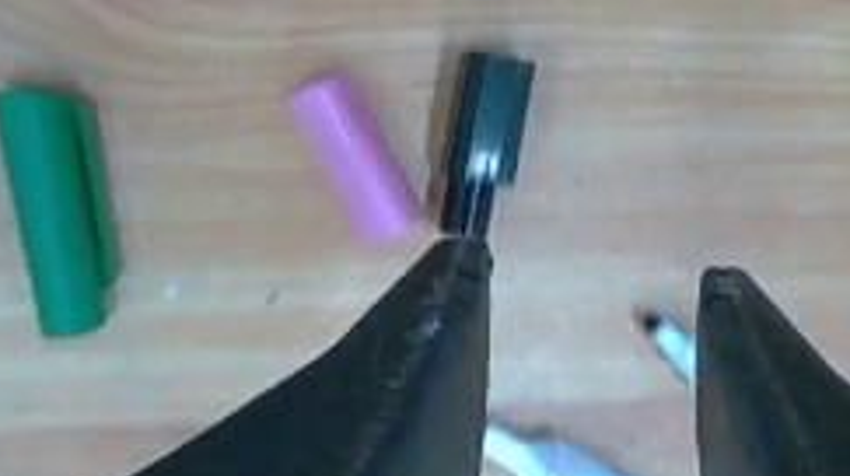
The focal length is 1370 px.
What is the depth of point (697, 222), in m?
0.267
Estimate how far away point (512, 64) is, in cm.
24.3
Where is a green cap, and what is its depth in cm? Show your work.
Position in the image: (50, 127)
Edge pixels: (40, 89), (88, 329)
Size in the image = √((88 − 40)² + (329 − 89)²) = 245 px
Actual size ≈ 4.1 cm
Distance from the camera = focal length × actual size ÷ size in the image = 1370 × 4.1 ÷ 245 = 22.9 cm
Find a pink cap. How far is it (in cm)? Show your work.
Position in the image: (330, 106)
Edge pixels: (316, 78), (396, 238)
Size in the image = √((396 − 316)² + (238 − 78)²) = 179 px
Actual size ≈ 3.1 cm
Distance from the camera = focal length × actual size ÷ size in the image = 1370 × 3.1 ÷ 179 = 23.7 cm
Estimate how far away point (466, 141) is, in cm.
24.2
